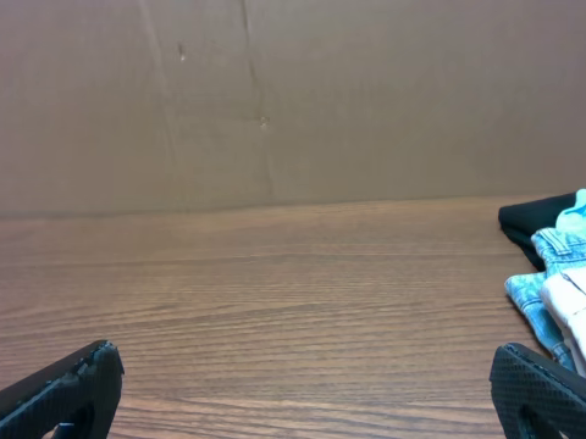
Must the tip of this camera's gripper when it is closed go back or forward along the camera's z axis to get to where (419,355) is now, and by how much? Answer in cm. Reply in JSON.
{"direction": "forward", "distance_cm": 23.4}

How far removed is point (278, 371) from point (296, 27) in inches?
17.25

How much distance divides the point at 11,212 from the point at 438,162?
74.7cm

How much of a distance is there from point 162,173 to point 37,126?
0.215 meters

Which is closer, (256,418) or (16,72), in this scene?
(256,418)

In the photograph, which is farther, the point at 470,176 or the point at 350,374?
the point at 470,176

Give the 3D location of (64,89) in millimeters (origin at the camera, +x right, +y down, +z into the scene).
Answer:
(-351, -200, 614)

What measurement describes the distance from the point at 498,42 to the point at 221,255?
0.464 metres

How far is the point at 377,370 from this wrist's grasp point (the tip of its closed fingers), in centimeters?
25.1

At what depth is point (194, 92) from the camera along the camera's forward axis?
0.589m

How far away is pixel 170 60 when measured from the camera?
574 millimetres

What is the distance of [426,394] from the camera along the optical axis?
293 millimetres

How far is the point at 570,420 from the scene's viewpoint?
6.6 centimetres

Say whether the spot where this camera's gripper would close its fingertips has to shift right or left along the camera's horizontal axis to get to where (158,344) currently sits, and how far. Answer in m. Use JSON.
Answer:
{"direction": "left", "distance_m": 0.132}

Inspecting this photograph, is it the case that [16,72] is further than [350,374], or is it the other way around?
[16,72]

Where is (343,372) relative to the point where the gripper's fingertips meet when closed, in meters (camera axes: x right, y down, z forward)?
(0.039, 0.091, 0.228)

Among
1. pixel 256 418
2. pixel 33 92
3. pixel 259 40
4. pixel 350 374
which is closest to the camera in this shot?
pixel 256 418

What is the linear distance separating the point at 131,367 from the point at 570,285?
1.255ft

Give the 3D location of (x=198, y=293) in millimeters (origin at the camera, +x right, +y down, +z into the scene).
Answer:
(-106, 84, 451)

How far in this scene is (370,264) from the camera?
0.463 m

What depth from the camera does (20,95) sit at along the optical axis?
62.8cm

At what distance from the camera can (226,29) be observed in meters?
0.547

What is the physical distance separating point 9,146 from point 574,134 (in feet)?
2.907

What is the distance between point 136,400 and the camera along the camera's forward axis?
1.059 ft

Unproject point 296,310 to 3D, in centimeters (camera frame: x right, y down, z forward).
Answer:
(0.3, 9.2, 40.2)

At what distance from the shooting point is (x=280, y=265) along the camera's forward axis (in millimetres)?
484

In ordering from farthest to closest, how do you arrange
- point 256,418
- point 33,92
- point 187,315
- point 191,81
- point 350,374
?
point 33,92 → point 191,81 → point 187,315 → point 350,374 → point 256,418
